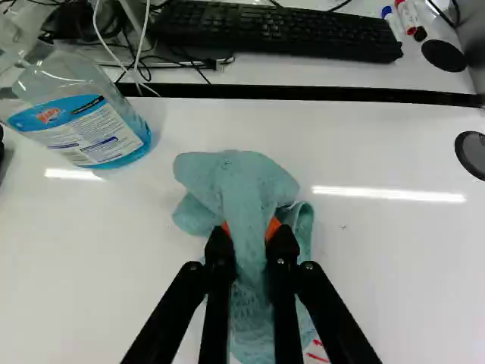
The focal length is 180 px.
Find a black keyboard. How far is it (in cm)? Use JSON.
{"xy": [235, 26], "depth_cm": 31.7}
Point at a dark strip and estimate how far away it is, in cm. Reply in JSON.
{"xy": [169, 90], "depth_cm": 32.4}
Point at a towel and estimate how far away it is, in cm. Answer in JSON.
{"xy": [236, 187], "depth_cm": 12.7}
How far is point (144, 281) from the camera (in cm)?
22.2
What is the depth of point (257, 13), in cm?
33.5
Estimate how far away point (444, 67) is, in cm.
32.7
